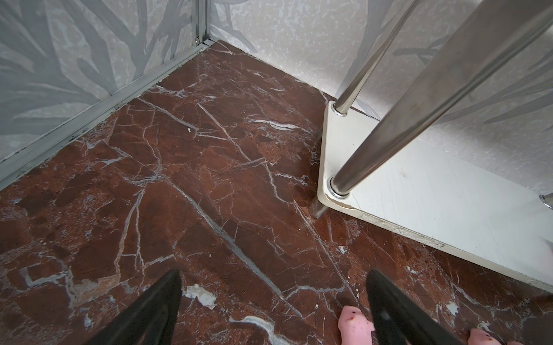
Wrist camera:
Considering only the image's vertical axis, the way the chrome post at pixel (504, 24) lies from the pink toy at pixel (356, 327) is up.
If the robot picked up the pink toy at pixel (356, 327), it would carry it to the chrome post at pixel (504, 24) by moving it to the right in the frame.
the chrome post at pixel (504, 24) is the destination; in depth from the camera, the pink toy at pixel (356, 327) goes closer
